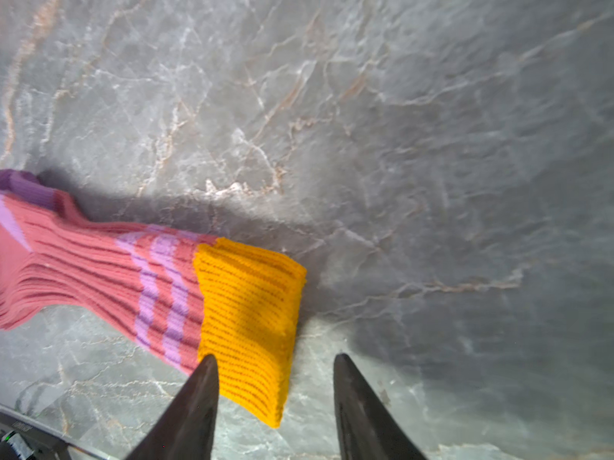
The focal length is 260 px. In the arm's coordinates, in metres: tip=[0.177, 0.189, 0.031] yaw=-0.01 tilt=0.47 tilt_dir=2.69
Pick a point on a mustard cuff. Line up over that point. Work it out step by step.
Mustard cuff: pixel (246, 310)
Spot straight below the gripper: (286, 351)
Error right in the picture: about -0.017 m
Error up in the picture: about 0.015 m
Picture right, in the arm's axes = (cos(yaw), sin(yaw)) = (cos(-0.01), sin(-0.01)) = (1.000, -0.010)
Picture up, in the arm's axes = (-sin(yaw), cos(yaw)) = (0.010, 1.000)
Move = error right * picture right + error up * picture up = -0.017 * (1.000, -0.010) + 0.015 * (0.010, 1.000) = (-0.017, 0.015) m
Goal = tip + move = (0.177, 0.189) + (-0.017, 0.015) = (0.160, 0.204) m
Distance to move = sqrt((-0.017)^2 + 0.015^2) = 0.023 m
Lined up already (within 0.02 m)? 0.023 >= 0.02, so no
